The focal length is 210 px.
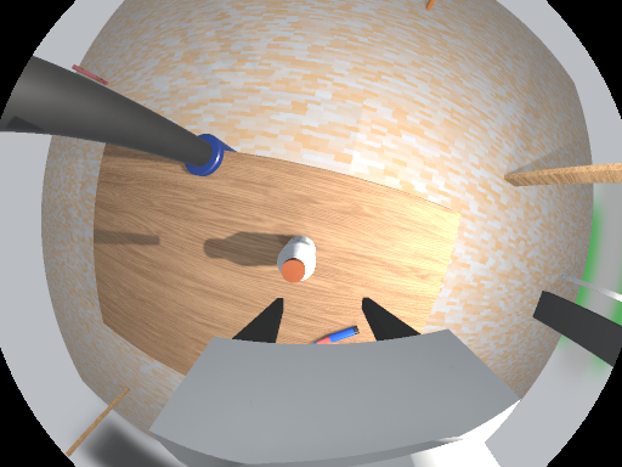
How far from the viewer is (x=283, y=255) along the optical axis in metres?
0.28

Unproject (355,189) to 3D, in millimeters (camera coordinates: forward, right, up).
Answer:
(376, 84, 84)

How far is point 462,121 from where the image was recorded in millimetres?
1001

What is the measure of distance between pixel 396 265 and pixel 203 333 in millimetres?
480

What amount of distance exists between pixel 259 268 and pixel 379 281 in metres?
0.24

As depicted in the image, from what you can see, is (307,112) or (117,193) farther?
(307,112)

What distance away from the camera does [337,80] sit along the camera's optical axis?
100.3 centimetres

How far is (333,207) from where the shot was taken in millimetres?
381

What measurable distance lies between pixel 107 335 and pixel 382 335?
9.362ft

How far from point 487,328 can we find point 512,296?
37.2cm

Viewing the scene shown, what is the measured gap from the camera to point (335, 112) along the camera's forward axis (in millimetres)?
1031

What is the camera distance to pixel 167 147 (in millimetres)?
224

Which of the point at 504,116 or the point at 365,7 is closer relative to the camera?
the point at 365,7

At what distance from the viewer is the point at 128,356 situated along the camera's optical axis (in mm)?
1316

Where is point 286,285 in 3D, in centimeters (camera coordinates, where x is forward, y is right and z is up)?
(40.1, -5.0, -10.3)

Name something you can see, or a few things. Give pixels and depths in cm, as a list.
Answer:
- bottle (295, 265): 25.3 cm
- marker (339, 335): 39.5 cm

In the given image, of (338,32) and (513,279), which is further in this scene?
(513,279)

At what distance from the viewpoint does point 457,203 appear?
107.2 centimetres
